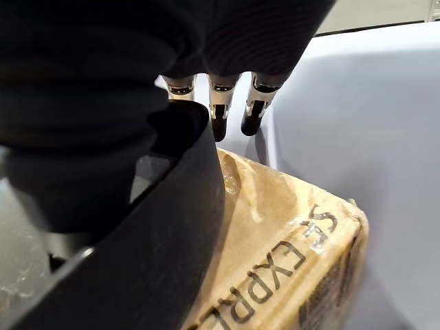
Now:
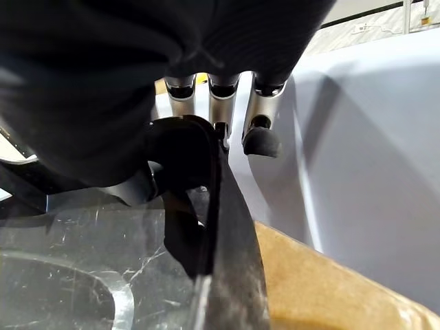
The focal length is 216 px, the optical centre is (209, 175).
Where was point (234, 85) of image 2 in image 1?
on the gripper
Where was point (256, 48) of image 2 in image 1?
on the gripper
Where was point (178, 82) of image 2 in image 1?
on the gripper
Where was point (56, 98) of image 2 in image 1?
on the gripper
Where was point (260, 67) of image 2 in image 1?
on the gripper
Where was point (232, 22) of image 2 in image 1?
on the gripper
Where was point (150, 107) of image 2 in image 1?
on the gripper
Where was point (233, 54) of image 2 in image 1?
on the gripper
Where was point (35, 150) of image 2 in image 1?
on the gripper
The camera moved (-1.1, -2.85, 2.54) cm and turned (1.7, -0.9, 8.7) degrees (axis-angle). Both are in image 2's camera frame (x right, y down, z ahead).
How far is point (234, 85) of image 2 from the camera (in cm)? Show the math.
In image 1: it moves with the camera, so can't triangulate
Depth by eye ≈ 12.2 cm
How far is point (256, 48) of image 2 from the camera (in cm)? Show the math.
In image 1: it moves with the camera, so can't triangulate
Depth by eye ≈ 7.1 cm
